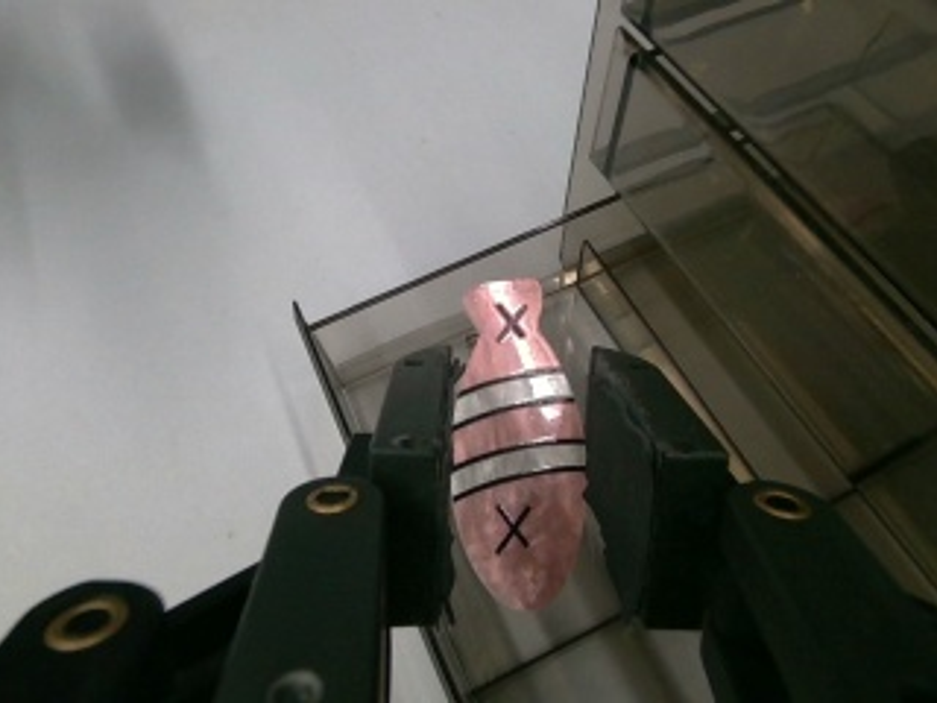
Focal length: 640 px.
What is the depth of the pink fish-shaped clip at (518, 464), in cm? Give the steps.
Actual size ≈ 4.8 cm
Edges: (518, 279), (518, 607)
Apparent size = 607 - 279 = 328 px
Distance from the camera = focal length × actual size / apparent size = 640 × 4.8 / 328 = 9.4 cm
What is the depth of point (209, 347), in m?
0.164
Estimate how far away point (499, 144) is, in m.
0.195
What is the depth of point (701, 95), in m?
0.099
